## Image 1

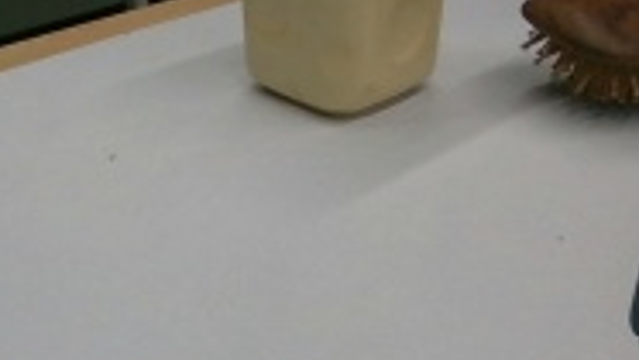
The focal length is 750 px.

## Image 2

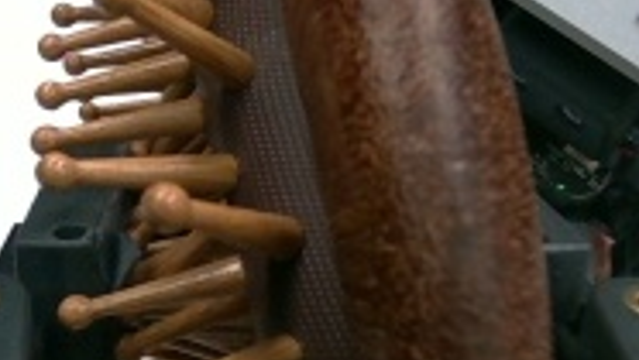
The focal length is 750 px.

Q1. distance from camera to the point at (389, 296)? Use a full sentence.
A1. The camera sees the point at (389, 296) at a depth of 0.062 m.

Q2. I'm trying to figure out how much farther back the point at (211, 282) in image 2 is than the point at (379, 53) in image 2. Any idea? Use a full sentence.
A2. Depth-wise, the point at (211, 282) in image 2 exceeds the point at (379, 53) in image 2 by 0.022 m.

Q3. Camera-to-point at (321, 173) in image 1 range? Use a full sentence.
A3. The estimated depth of the point at (321, 173) in image 1 from the camera is 0.338 m.

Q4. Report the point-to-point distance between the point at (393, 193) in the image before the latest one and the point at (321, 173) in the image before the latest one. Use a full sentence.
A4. The direct distance between the point at (393, 193) in the image before the latest one and the point at (321, 173) in the image before the latest one works out to 0.035 m.

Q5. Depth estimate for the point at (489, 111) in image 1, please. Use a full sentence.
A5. The camera is separated from the point at (489, 111) in image 1 by 0.396 m.

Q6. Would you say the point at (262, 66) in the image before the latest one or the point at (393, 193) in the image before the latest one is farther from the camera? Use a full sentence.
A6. Ranking the point at (262, 66) in the image before the latest one and the point at (393, 193) in the image before the latest one by depth, the farther comes out as the point at (262, 66) in the image before the latest one.

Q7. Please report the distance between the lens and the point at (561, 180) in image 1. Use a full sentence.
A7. In camera coordinates, the point at (561, 180) in image 1 has a depth of 0.335 m.

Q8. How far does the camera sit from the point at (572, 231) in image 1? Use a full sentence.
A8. The camera is separated from the point at (572, 231) in image 1 by 0.301 m.

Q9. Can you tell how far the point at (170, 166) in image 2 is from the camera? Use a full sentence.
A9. The range from the camera to the point at (170, 166) in image 2 is 0.082 m.

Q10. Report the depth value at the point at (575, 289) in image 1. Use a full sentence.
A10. The distance between the camera and the point at (575, 289) in image 1 comes out to 0.269 m.

